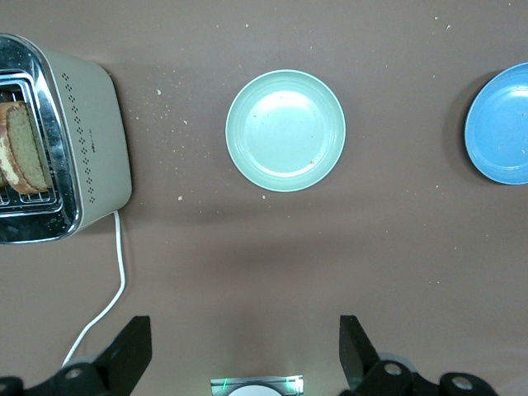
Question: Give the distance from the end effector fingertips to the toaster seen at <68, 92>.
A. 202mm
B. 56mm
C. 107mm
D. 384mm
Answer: D. 384mm

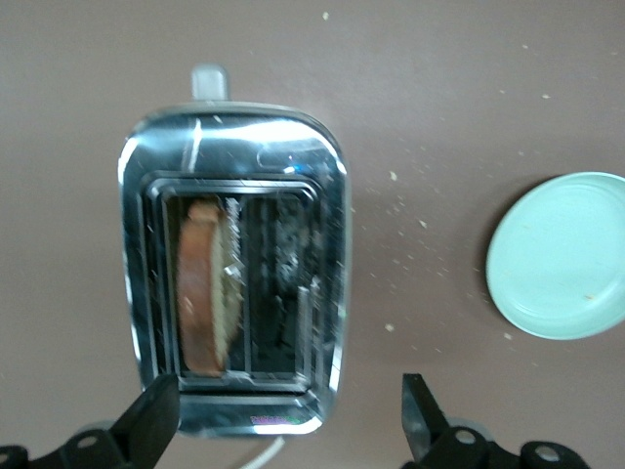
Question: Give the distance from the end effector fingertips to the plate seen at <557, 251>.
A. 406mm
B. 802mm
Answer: A. 406mm

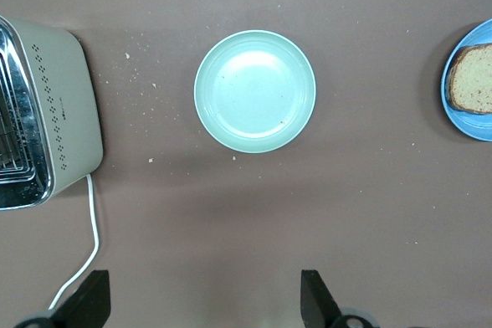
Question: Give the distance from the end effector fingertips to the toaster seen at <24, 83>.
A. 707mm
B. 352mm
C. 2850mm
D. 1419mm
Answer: B. 352mm

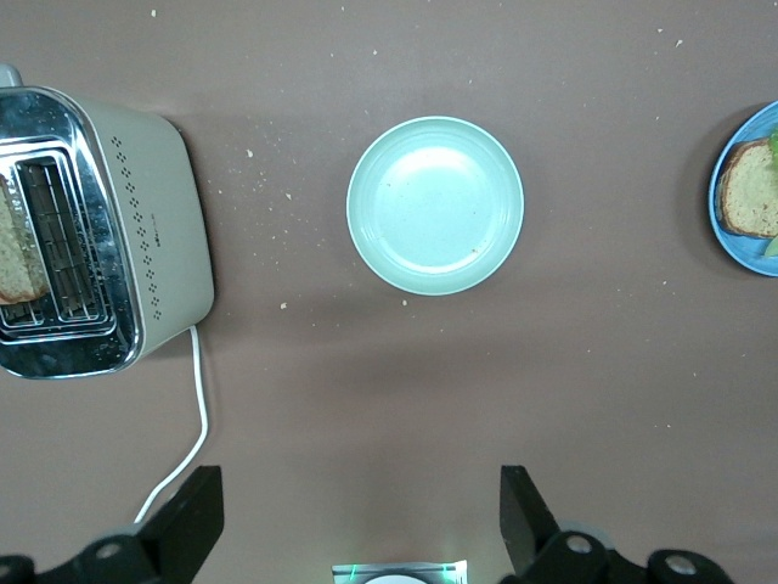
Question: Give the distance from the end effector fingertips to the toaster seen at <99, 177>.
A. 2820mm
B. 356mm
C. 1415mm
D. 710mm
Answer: B. 356mm

